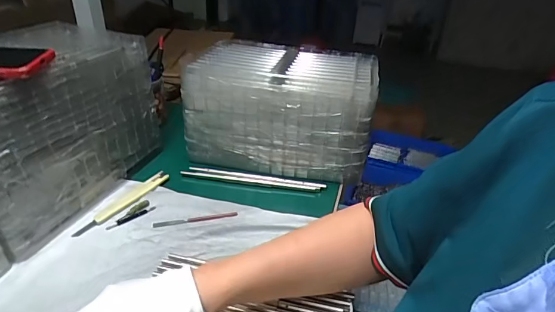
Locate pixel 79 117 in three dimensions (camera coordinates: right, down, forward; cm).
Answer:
(-23.7, -4.6, 47.3)

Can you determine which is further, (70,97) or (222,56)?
(222,56)

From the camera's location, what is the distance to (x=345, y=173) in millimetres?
578

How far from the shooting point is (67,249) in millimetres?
456

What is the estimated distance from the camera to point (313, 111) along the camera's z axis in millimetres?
544

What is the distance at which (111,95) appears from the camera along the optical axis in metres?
0.511

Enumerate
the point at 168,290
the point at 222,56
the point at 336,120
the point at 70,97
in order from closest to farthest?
the point at 168,290 → the point at 70,97 → the point at 336,120 → the point at 222,56

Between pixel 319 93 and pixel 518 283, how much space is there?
0.395 metres

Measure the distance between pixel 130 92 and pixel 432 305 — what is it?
46.2 centimetres

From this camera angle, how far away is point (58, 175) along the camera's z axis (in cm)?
46.2

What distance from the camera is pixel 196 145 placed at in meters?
0.604

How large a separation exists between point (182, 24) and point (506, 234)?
2480mm

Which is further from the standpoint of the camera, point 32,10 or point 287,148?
point 32,10

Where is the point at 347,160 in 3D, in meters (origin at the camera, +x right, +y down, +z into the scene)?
(0.103, 0.006, 0.568)

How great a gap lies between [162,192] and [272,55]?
279 mm

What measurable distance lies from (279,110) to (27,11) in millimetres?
1509

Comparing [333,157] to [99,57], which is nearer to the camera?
[99,57]

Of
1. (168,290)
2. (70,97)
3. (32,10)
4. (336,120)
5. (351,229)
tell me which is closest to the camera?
(168,290)

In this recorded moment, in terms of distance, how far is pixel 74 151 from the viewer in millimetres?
476

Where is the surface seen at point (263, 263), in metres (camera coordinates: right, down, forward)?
(-0.012, 0.094, 0.338)

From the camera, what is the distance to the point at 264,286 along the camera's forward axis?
340 mm

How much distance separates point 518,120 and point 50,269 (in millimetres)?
464

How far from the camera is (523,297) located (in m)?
0.168
